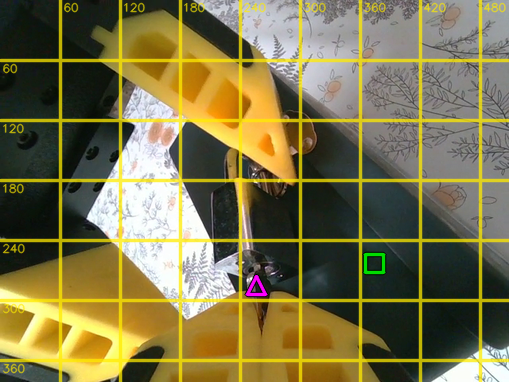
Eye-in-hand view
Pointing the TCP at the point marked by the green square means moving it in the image up.
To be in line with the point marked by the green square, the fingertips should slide 3.6 cm right.
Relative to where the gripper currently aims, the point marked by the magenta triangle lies 0.1 cm left and 0.8 cm up.
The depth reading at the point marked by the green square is 9.7 cm.
